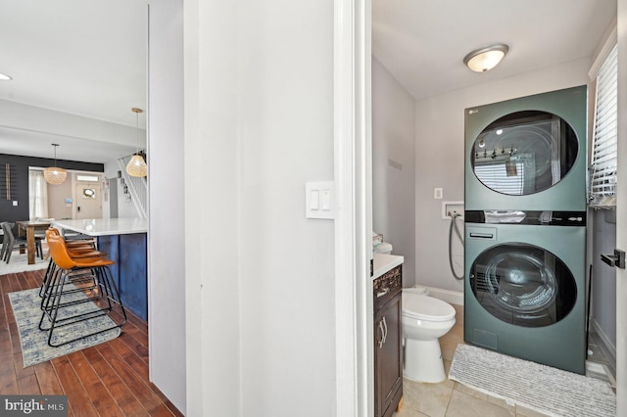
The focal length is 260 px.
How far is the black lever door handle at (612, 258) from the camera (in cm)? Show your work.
Opposite edges: (600, 257), (625, 257)
True size ≈ 8.7 cm
Size in the image = 625 − 600 = 25 px
Distance = focal length × true size / size in the image = 260 × 8.7 / 25 = 90.5 cm
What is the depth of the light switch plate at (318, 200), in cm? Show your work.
Opposite edges: (320, 181), (320, 219)
True size ≈ 13.1 cm
Size in the image = 219 − 181 = 38 px
Distance = focal length × true size / size in the image = 260 × 13.1 / 38 = 89.6 cm
